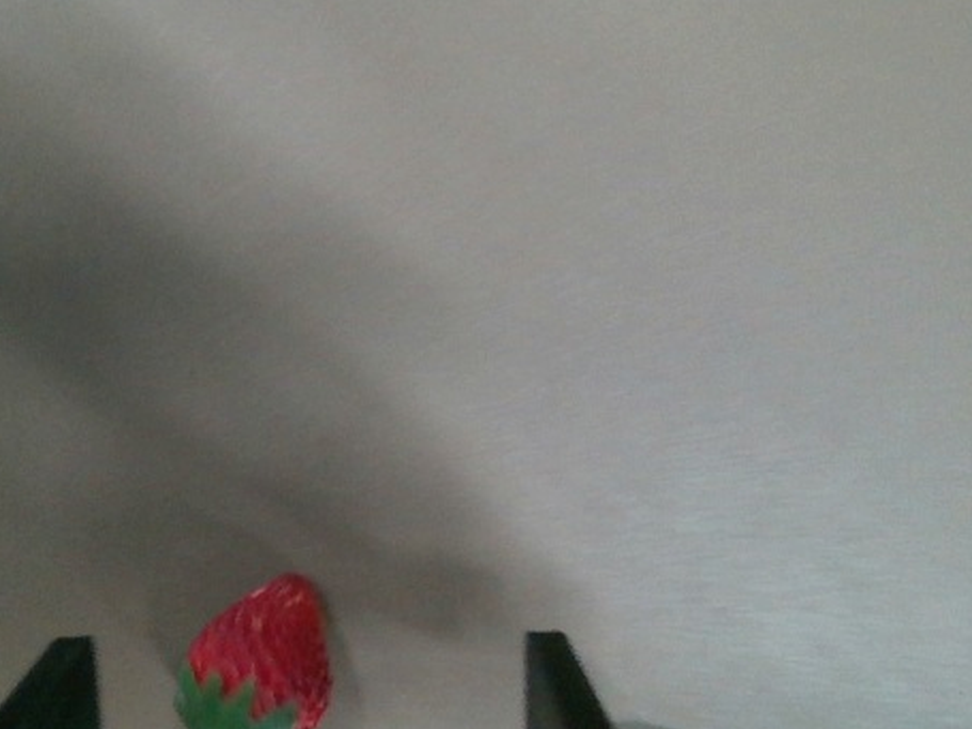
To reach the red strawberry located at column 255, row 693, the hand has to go left.
